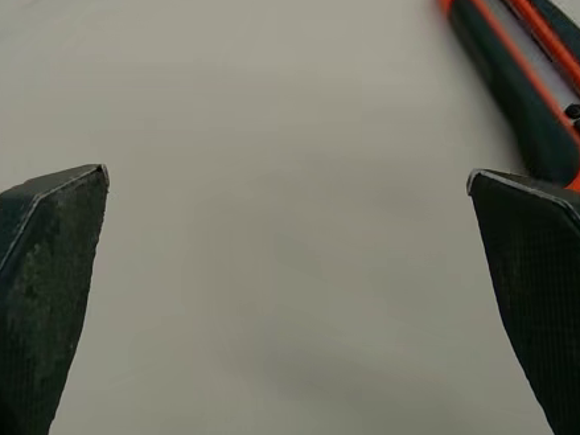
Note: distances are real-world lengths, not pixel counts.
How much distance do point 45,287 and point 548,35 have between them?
188 mm

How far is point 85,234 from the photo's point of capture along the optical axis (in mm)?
85

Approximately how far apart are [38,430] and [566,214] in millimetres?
76

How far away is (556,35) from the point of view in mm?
185

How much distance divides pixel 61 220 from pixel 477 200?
0.244 ft

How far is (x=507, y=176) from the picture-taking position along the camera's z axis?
0.094 metres

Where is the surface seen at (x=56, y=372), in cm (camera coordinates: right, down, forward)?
(-3.2, 2.1, 7.1)

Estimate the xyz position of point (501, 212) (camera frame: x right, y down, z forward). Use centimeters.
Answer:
(3.7, -0.1, 9.0)

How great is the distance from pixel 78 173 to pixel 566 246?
0.253 feet

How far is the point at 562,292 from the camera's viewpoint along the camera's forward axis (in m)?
0.071

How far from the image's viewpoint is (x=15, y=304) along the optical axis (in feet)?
0.198

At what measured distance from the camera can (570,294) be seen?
0.069 meters

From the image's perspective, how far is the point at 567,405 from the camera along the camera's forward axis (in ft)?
0.231

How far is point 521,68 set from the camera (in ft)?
0.606

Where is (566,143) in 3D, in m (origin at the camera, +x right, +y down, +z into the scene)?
(0.088, -0.024, 0.167)

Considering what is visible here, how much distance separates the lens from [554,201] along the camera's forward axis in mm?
74
